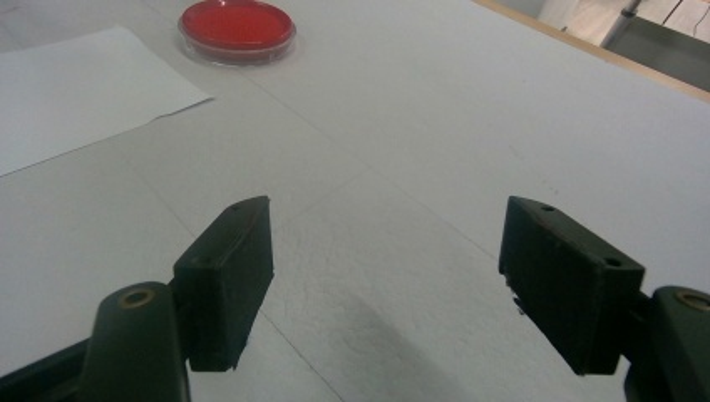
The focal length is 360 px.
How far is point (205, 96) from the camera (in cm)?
21.4
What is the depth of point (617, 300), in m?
0.068
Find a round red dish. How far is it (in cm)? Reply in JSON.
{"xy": [238, 30], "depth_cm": 24.8}
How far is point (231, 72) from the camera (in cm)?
23.5
